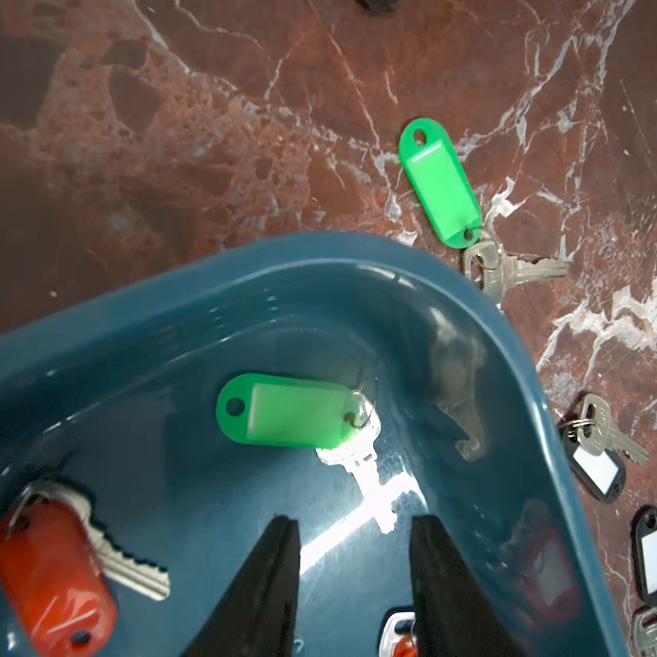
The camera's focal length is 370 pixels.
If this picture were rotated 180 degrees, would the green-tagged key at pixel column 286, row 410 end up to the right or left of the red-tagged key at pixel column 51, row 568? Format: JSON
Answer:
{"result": "left"}
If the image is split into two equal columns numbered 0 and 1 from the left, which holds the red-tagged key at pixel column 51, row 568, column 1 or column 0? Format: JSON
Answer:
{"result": "column 0"}
